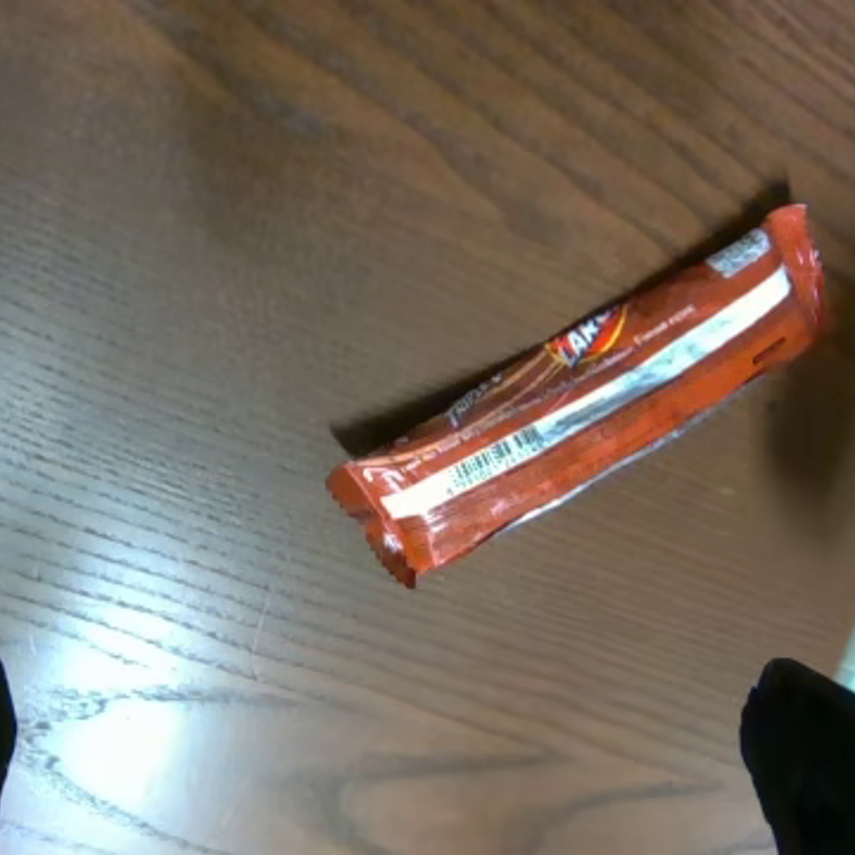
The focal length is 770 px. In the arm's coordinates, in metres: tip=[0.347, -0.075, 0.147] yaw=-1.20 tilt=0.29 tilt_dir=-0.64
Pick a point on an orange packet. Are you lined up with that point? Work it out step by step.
Orange packet: pixel (630, 376)
Where the gripper would land: (246, 390)
Error right in the image ≈ 0.119 m
Error up in the image ≈ 0.004 m
Image right, in the arm's axes = (cos(yaw), sin(yaw)) = (cos(-1.20), sin(-1.20)) = (0.362, -0.932)
Image up, in the arm's axes = (-sin(yaw), cos(yaw)) = (0.932, 0.362)
Move = error right × image right + error up × image up = 0.119 × (0.362, -0.932) + 0.004 × (0.932, 0.362) = (0.047, -0.109) m
Target = tip + move = (0.347, -0.075) + (0.047, -0.109) = (0.394, -0.184) m
Distance to move = √(0.047² + (-0.109)²) = 0.119 m
Lined up (within 0.02 m)? 0.119 ≥ 0.02, so no
